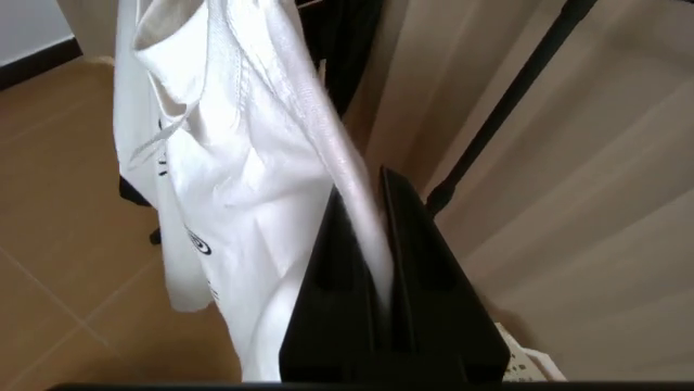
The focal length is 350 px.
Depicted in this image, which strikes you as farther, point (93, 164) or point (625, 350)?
point (93, 164)

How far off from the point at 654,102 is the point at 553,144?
7.23 inches

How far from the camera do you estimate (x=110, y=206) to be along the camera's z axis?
131.7 centimetres

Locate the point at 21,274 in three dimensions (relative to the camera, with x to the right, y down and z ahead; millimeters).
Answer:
(-1061, 254, 1125)

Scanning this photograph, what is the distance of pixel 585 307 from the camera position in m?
0.95

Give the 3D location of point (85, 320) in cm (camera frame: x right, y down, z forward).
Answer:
(-81.9, 39.0, 108.2)

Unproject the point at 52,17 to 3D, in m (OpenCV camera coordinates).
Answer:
(-1.324, -0.802, 1.554)

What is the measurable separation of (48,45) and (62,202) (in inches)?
33.97

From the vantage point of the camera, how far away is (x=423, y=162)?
3.296 ft

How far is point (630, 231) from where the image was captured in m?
0.72

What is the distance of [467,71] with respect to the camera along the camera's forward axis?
0.76m

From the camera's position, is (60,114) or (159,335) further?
(60,114)

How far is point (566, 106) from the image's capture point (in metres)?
0.67

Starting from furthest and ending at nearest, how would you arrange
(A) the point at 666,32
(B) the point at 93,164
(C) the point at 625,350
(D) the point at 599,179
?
(B) the point at 93,164, (C) the point at 625,350, (D) the point at 599,179, (A) the point at 666,32

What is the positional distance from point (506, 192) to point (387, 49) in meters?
0.46

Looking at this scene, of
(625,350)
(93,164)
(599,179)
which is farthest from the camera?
(93,164)

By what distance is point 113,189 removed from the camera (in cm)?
135.6

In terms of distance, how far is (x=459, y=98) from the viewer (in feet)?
2.67

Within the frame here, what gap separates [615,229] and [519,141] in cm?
27.1

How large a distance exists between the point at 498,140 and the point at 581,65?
23.1 centimetres

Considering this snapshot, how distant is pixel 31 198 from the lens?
1.28 metres

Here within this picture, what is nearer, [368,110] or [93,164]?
[368,110]

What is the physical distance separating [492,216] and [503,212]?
38mm
